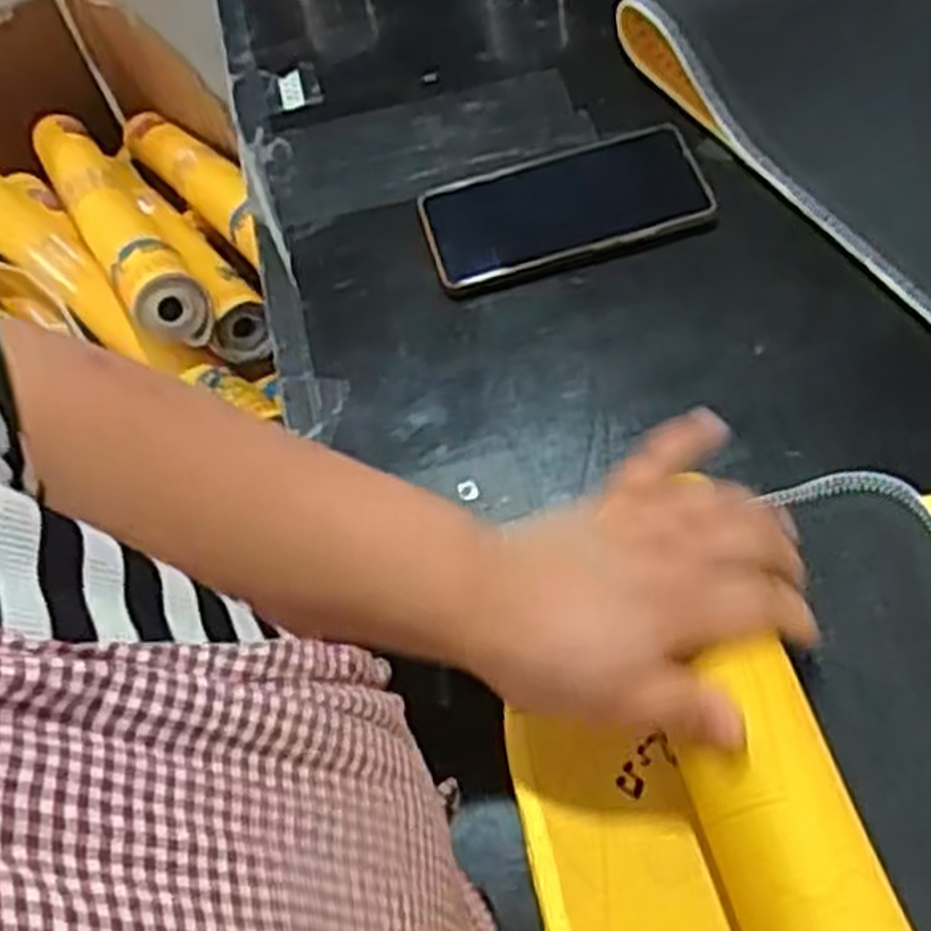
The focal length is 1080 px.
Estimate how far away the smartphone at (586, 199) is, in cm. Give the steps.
Edge pixels: (429, 248), (701, 171)
True span across the line of sight ≈ 16.7 cm
Span in the image = √((701 - 429)² + (248 - 171)²) = 283 px
Distance = focal length × true span / span in the image = 1080 × 16.7 / 283 = 63.7 cm
